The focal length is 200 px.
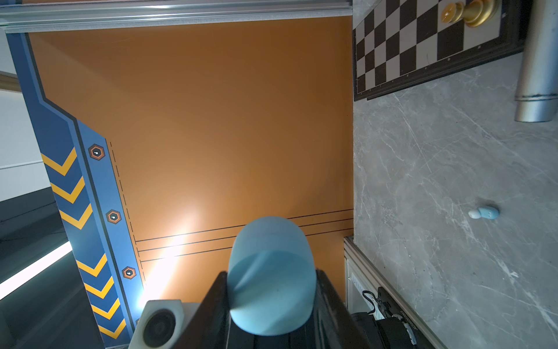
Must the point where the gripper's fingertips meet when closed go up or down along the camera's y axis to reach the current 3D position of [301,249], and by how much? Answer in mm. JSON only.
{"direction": "up", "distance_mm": 18}

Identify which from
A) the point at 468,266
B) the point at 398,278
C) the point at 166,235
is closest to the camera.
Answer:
the point at 468,266

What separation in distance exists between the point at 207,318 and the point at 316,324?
6.1 centimetres

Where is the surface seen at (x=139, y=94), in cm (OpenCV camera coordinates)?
(-39.0, -20.3, 57.4)

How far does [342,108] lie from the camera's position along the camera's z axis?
65.7cm

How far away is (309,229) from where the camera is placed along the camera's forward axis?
0.720 meters

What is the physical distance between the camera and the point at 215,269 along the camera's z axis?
70.2cm

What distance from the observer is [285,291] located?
8.1 centimetres

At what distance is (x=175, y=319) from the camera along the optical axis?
0.519 feet

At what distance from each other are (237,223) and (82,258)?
508 mm

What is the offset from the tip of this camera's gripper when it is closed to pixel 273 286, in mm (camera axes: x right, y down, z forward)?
(1, -5, -14)

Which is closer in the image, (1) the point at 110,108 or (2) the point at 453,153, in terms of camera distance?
(2) the point at 453,153

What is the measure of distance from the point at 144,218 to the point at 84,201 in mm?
179

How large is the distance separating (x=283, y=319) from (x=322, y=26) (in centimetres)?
72.2

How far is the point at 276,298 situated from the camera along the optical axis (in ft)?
0.266

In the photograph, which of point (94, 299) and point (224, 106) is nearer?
point (224, 106)

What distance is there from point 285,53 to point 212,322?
0.663m

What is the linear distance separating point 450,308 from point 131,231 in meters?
0.831

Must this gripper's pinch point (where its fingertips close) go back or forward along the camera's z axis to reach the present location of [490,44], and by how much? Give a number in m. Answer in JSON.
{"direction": "forward", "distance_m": 0.124}

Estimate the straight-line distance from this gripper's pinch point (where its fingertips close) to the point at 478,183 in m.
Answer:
0.347

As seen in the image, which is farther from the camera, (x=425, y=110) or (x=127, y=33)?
(x=127, y=33)

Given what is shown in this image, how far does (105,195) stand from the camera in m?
0.613

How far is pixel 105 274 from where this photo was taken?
0.657 meters

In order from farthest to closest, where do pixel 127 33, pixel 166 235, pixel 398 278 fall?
1. pixel 166 235
2. pixel 127 33
3. pixel 398 278

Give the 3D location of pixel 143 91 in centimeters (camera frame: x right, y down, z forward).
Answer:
(-37.8, -21.3, 57.4)

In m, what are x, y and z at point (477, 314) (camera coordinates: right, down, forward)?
(0.310, 0.208, 0.296)

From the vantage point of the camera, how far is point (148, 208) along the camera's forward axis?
63.6cm
